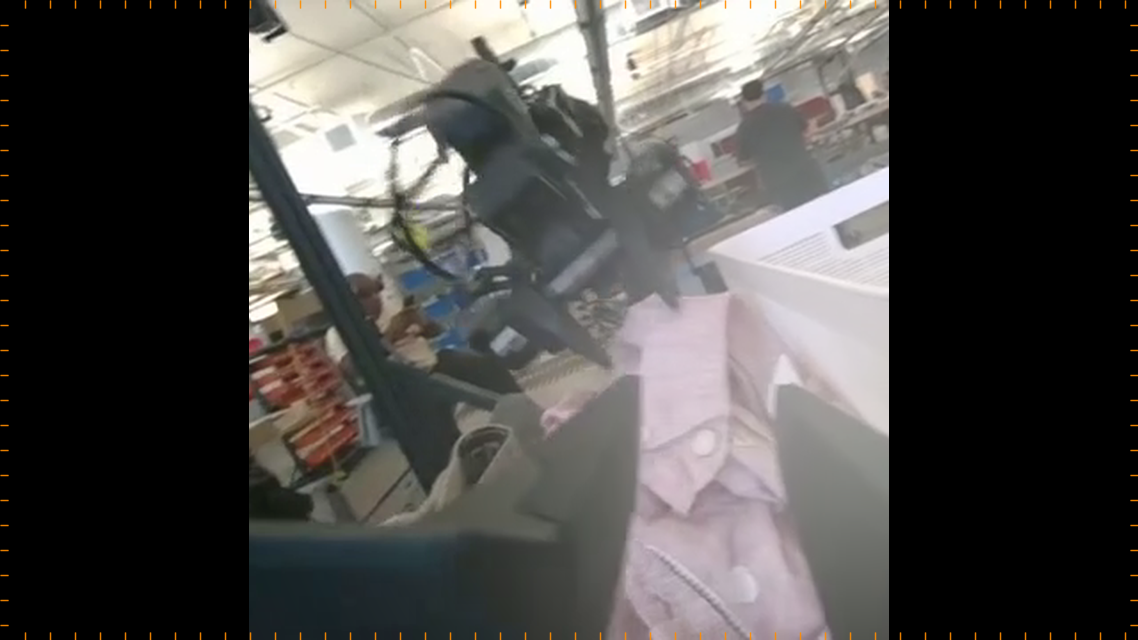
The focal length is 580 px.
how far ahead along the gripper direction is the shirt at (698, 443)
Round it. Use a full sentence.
Measured along the approach axis, the fingertips are short of the shirt at (698, 443) by 15cm.

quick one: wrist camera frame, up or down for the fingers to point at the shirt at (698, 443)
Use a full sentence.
For the fingers to point right at the shirt at (698, 443), the wrist-cam view says move down.

